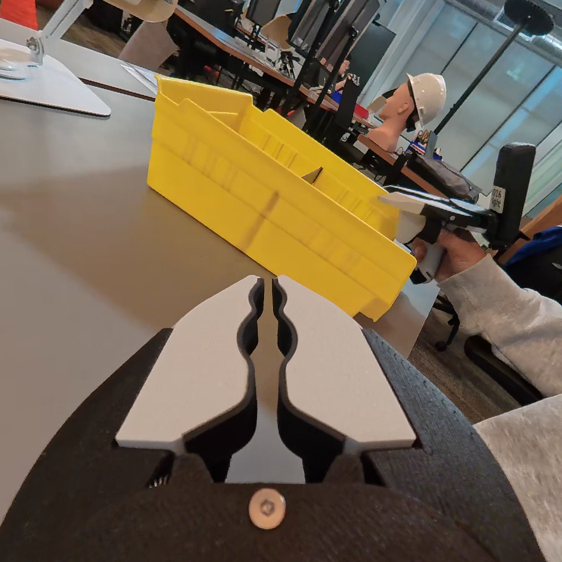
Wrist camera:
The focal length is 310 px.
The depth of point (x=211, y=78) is 460 cm.
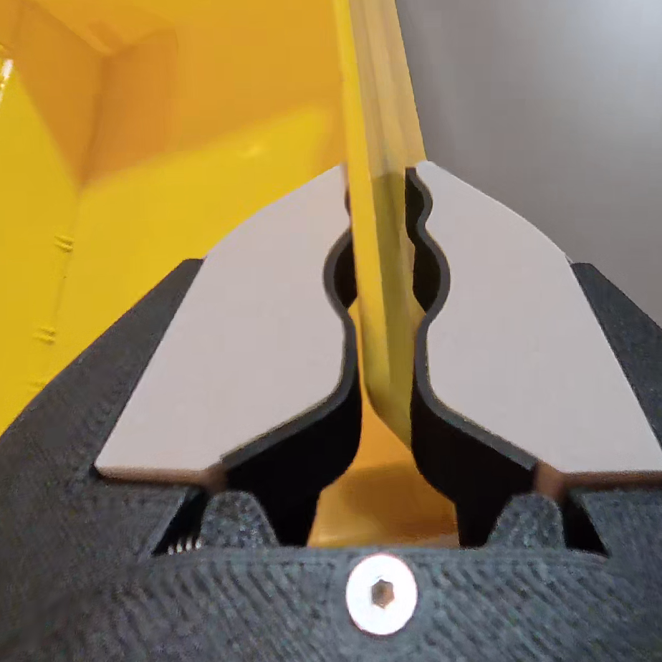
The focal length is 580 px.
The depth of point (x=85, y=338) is 27 cm.
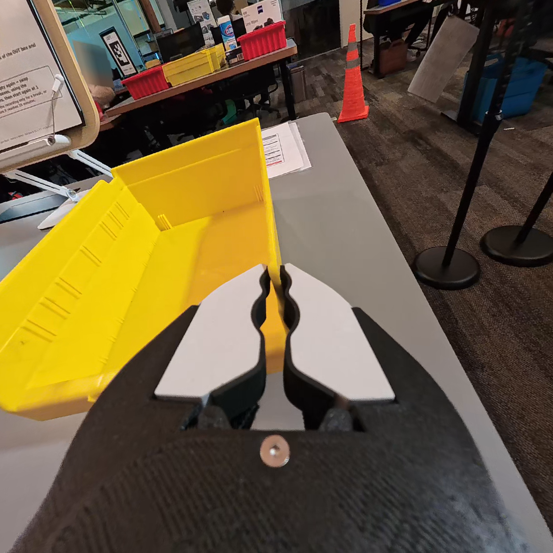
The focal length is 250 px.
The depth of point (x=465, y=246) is 114 cm.
